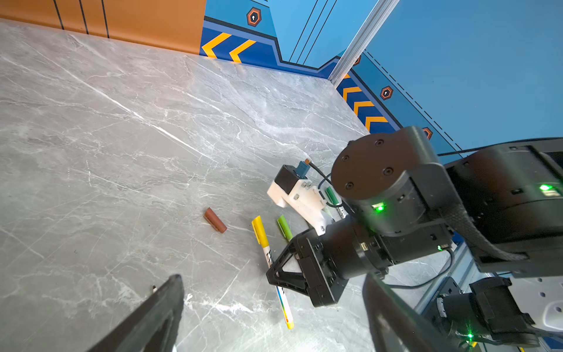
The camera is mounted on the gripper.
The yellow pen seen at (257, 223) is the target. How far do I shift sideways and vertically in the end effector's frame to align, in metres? Move the gripper 0.024 m left and 0.110 m down.
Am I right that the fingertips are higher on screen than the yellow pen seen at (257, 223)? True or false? False.
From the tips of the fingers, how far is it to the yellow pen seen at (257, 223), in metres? Estimated at 0.207 m.
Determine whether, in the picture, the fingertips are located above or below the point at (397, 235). The fingertips appear below the point at (397, 235) in the picture.
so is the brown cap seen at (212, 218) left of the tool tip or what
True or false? true
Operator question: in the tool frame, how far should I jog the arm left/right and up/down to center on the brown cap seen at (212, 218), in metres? Aligning the claw with the brown cap seen at (212, 218) in the gripper frame takes 0.092 m left and 0.106 m down.
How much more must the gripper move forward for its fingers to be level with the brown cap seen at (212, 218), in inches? 7.1 in forward.
